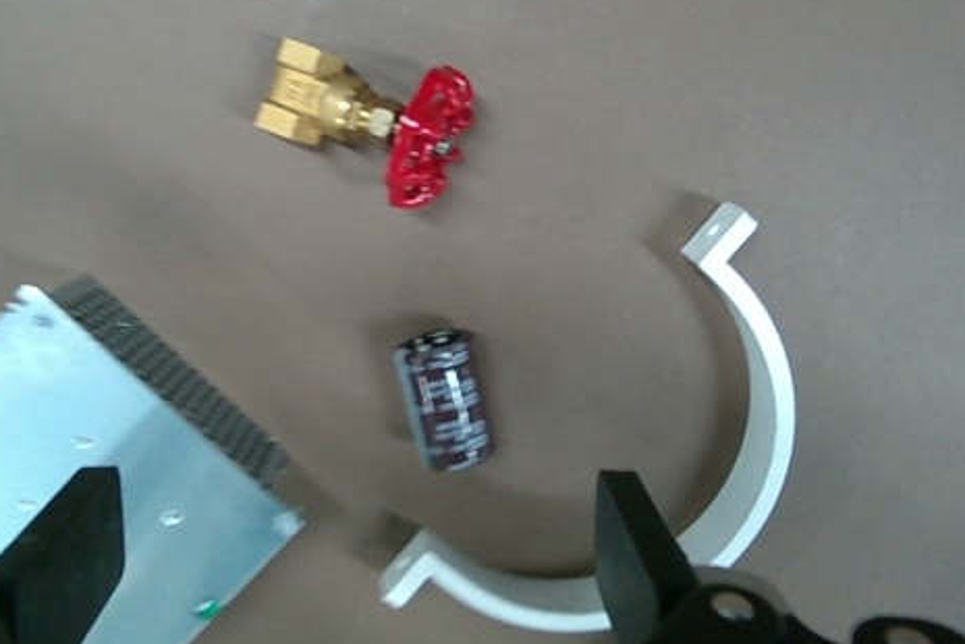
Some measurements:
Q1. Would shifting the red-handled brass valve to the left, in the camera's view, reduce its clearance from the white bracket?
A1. no

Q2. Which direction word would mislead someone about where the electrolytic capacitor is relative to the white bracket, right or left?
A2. right

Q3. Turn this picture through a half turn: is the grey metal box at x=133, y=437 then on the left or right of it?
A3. right

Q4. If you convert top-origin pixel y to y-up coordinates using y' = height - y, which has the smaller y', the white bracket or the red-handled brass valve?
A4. the white bracket

